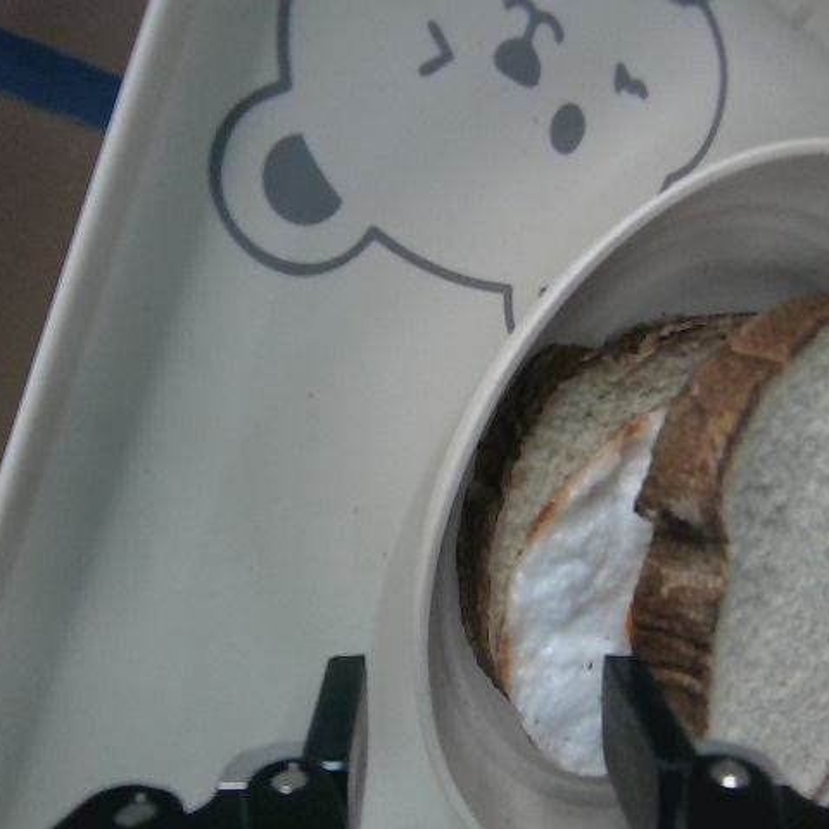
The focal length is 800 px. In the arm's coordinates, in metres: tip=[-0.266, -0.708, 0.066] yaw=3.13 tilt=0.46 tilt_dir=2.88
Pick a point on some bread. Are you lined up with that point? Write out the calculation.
Bread: at (774, 493)
Spot straight below the gripper: (380, 600)
Gap right in the picture ~ 0.090 m
Gap up in the picture ~ 0.027 m
Picture right, in the arm's axes = (cos(yaw), sin(yaw)) = (cos(3.13), sin(3.13)) = (-1.000, 0.012)
Picture up, in the arm's axes = (-sin(yaw), cos(yaw)) = (-0.012, -1.000)
Move = gap right * picture right + gap up * picture up = 0.090 * (-1.000, 0.012) + 0.027 * (-0.012, -1.000) = (-0.090, -0.026) m
Target = tip + move = (-0.266, -0.708) + (-0.090, -0.026) = (-0.356, -0.734) m
Length of the move = sqrt((-0.090)**2 + (-0.026)**2) = 0.094 m
Lined up (within 0.02 m)? 0.094 >= 0.02, so no
